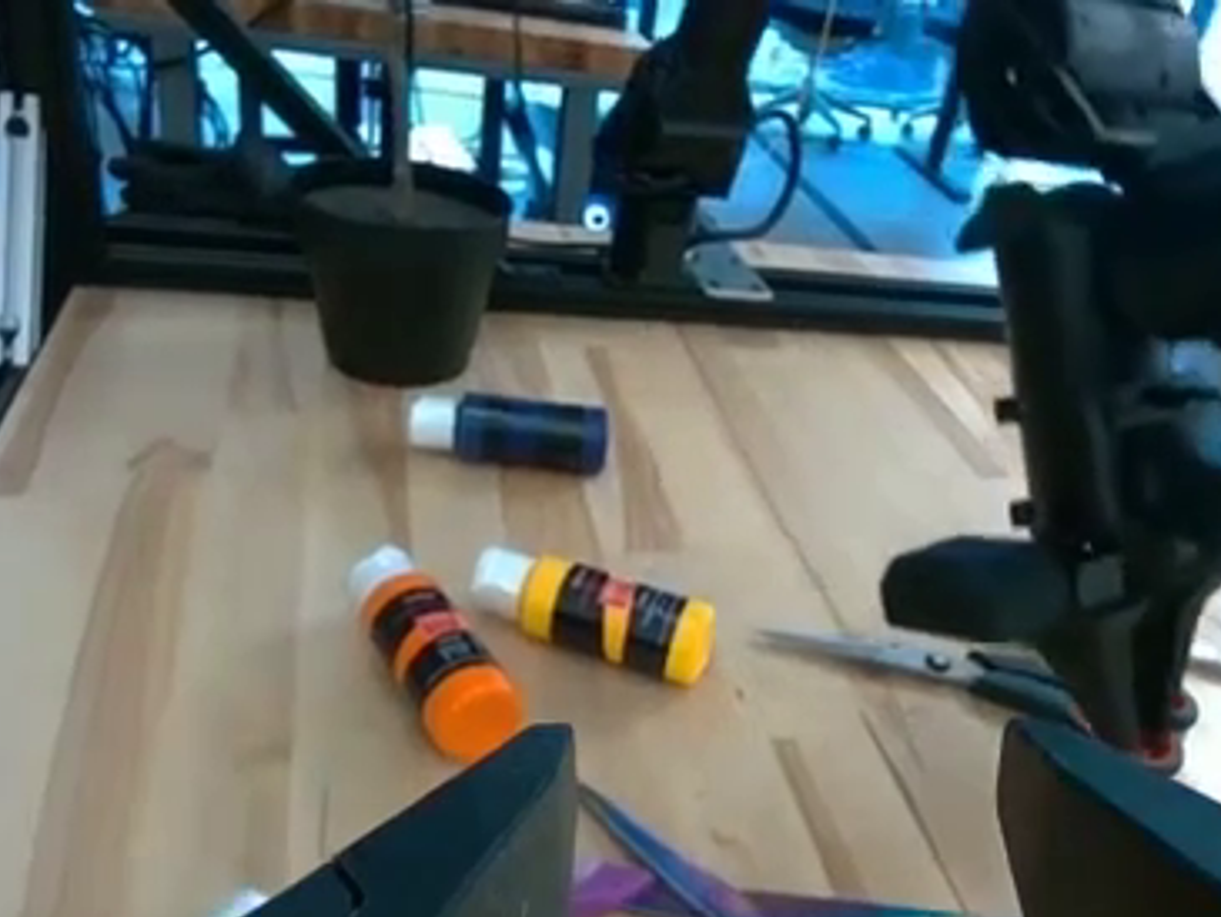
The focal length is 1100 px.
Ignore everything else; how wide is the yellow paint bottle at <593, 614>? about 1.3 inches
Longest side of the yellow paint bottle at <593, 614> — how long? about 4.0 inches
what is distance between the yellow paint bottle at <593, 614> and the purple scissors at <660, 888> about 4.8 inches
I need to know which is nearer the camera, the purple scissors or the yellow paint bottle at <593, 614>. the purple scissors
